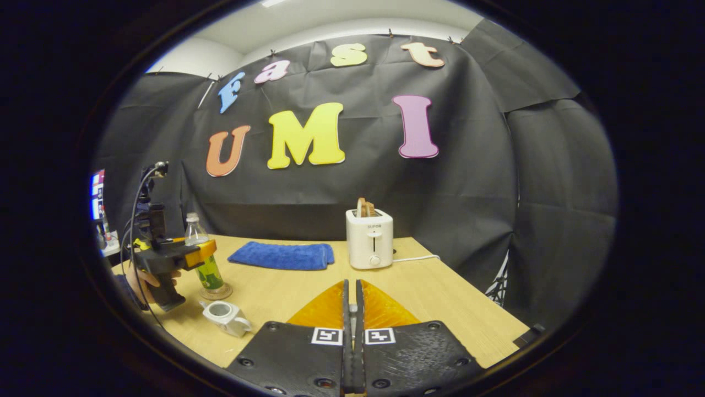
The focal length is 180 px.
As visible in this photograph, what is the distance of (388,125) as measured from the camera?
0.614m

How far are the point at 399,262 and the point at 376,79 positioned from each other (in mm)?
861

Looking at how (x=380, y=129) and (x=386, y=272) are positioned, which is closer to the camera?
(x=386, y=272)

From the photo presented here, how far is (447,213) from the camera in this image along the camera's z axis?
0.639m

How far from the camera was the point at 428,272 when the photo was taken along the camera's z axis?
0.438m

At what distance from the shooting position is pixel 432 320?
0.246 metres

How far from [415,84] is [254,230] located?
1.078m

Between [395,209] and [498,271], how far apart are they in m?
0.609

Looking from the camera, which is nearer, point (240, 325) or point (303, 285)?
point (240, 325)

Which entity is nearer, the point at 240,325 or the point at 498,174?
the point at 240,325

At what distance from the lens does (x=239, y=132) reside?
741 millimetres

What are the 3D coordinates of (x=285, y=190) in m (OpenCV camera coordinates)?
(-0.276, -0.122, 0.745)

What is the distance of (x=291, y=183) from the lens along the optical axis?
0.738 metres

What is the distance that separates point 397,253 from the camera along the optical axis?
597 mm

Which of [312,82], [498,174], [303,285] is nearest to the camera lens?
[303,285]

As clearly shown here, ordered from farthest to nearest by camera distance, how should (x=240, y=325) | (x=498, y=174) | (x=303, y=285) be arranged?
(x=498, y=174)
(x=303, y=285)
(x=240, y=325)

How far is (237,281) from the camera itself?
39.8cm

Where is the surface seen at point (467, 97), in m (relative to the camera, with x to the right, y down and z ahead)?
(0.499, -0.564, 0.484)

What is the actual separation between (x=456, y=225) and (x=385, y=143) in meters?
0.454

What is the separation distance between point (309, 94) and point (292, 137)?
0.859ft

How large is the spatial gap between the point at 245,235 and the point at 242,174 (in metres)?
0.352

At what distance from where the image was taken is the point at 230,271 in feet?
1.473

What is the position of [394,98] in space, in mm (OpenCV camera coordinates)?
(185, -538, 581)
